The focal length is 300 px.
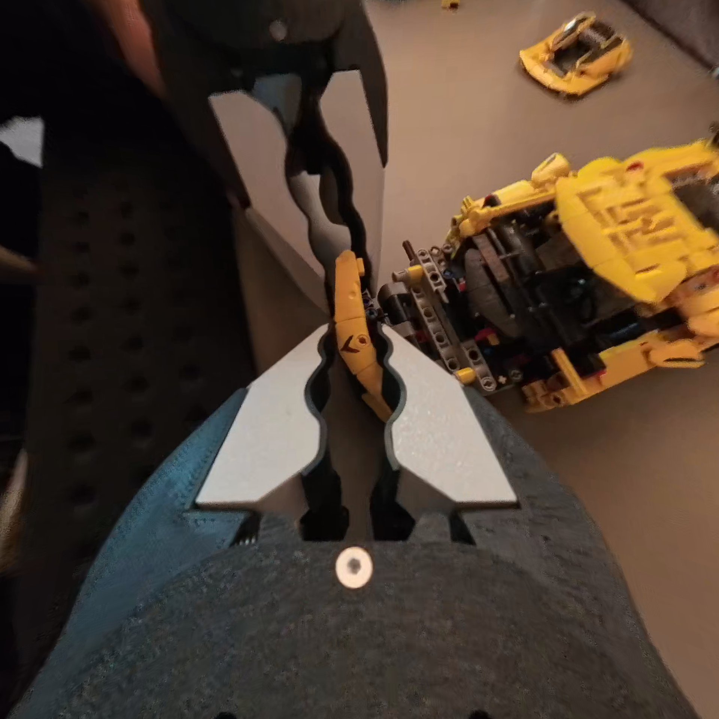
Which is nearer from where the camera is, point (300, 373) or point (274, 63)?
point (300, 373)

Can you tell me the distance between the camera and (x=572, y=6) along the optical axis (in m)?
0.329

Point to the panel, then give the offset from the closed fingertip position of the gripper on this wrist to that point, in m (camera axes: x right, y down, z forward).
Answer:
(356, 330), offset (-0.001, 0.002, -0.011)

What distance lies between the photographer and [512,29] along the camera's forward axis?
0.306m

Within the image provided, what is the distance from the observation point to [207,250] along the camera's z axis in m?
0.172

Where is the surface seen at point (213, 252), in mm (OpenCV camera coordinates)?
(-84, -62, 174)

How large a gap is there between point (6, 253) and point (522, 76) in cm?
41.7

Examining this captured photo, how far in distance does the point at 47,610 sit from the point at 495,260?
234 mm

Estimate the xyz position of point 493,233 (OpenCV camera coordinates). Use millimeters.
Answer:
(70, -66, 157)

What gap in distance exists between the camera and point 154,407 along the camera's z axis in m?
0.139

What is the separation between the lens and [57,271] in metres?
0.157

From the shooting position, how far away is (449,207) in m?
0.221

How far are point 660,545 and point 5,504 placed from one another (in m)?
0.353

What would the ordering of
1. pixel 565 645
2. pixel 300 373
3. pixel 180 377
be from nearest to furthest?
pixel 565 645
pixel 300 373
pixel 180 377

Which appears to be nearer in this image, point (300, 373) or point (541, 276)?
point (300, 373)

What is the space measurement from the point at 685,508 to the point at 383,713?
0.218 meters

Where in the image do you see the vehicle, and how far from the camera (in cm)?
(583, 291), 15.0 cm

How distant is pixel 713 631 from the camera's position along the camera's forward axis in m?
0.145

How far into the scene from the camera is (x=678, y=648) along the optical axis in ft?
0.463
